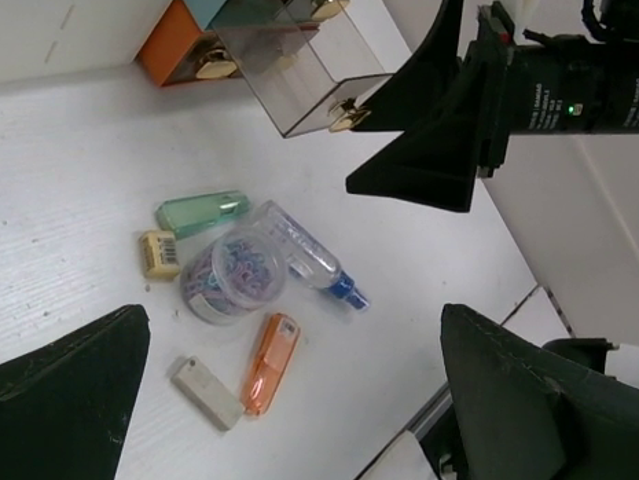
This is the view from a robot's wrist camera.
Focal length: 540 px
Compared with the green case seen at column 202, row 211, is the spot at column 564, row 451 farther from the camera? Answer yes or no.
no
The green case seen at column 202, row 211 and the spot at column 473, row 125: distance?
around 8.4 inches
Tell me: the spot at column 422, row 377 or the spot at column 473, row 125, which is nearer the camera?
the spot at column 473, row 125
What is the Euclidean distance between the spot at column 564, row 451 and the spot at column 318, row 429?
around 14.7 inches
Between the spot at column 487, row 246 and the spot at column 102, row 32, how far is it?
around 21.3 inches
